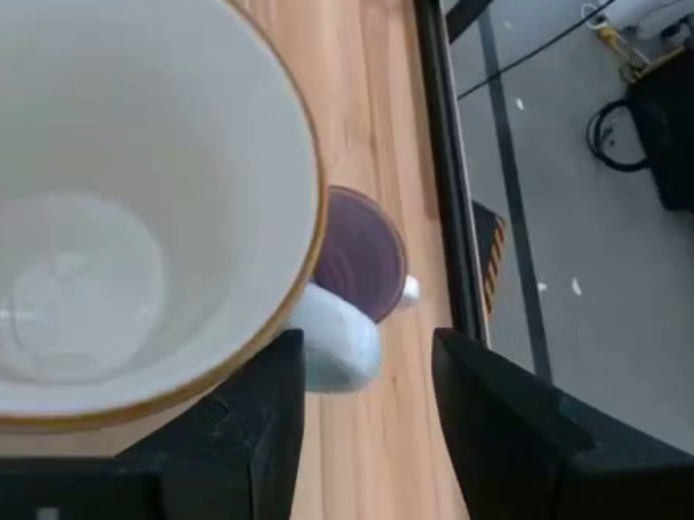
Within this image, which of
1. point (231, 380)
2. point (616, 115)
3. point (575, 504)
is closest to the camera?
point (575, 504)

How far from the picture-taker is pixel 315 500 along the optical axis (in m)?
0.357

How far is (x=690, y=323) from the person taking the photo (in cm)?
208.2

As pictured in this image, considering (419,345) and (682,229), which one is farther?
(682,229)

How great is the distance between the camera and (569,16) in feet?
7.426

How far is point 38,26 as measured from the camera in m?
0.124

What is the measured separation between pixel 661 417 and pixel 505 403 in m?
2.139

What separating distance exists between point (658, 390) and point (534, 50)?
135.4cm

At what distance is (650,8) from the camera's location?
2280mm

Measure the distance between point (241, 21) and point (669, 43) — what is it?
3014 mm

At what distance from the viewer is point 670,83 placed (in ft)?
6.733

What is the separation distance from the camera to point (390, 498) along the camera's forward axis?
384 mm

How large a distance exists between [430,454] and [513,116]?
1710mm

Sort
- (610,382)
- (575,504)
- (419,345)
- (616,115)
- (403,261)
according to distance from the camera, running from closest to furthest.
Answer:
(575,504)
(403,261)
(419,345)
(610,382)
(616,115)

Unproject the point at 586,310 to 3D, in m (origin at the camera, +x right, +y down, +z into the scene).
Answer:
(0.814, 0.174, 1.804)

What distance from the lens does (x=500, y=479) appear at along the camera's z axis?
7.5 cm

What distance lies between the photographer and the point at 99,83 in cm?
13.8

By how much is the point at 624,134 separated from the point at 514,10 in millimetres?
680

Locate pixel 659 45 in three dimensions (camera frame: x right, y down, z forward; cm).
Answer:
(149.3, -102.9, 252.7)

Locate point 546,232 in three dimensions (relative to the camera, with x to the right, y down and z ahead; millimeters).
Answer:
(681, -93, 1807)

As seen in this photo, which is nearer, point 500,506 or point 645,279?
point 500,506

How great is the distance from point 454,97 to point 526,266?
4.271ft

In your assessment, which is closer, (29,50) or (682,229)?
(29,50)
